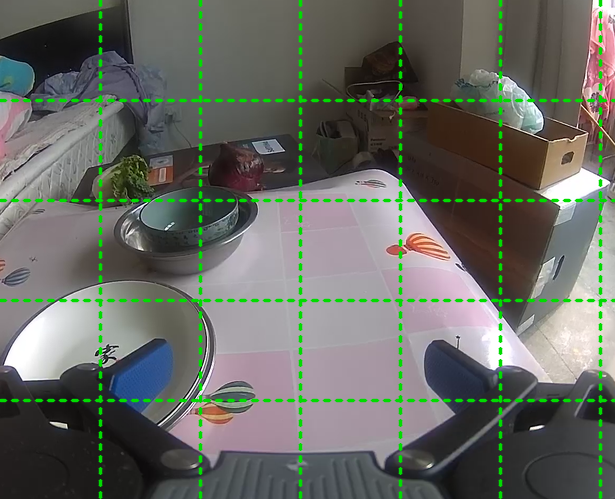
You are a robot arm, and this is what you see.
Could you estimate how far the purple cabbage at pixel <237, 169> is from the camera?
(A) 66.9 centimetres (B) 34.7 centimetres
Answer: A
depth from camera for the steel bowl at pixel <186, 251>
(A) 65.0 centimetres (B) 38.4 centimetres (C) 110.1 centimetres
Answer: B
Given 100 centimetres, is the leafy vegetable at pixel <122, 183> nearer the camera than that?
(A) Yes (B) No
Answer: A
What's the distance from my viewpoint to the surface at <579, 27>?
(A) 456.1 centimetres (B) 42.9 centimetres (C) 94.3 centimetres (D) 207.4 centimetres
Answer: C
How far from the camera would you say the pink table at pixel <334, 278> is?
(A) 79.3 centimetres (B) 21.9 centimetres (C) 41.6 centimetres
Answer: C
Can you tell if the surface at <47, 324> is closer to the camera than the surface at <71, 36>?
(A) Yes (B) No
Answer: A
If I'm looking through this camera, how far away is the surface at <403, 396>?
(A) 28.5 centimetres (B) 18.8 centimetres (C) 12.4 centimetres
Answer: A
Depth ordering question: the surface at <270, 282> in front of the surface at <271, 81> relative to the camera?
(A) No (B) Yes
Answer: B
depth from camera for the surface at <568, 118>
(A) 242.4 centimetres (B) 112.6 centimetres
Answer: B
